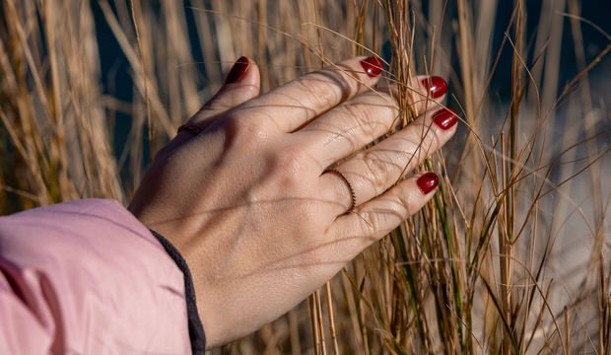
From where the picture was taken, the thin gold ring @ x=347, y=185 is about 59.4 centimeters away.
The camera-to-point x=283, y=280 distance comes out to 57.3 centimeters.
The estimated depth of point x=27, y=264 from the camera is 49.2 centimeters.
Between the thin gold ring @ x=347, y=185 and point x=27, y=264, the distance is 16.1 centimeters.
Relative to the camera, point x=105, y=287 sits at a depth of 50.0 centimeters.
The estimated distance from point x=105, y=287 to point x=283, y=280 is 9.8 centimeters.
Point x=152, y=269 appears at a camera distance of 51.6 centimeters.
